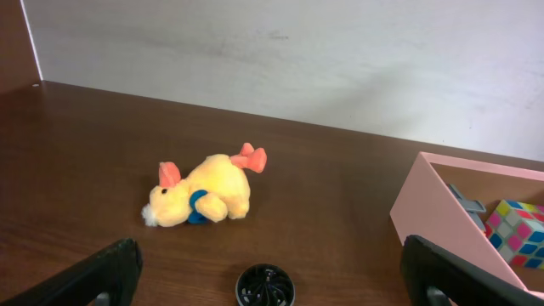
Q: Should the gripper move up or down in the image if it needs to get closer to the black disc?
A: Down.
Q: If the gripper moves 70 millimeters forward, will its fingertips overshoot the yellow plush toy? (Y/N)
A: N.
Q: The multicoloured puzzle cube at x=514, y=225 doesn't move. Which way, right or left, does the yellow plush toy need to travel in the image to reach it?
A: Right.
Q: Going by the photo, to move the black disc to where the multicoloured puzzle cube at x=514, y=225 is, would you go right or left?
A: Right.
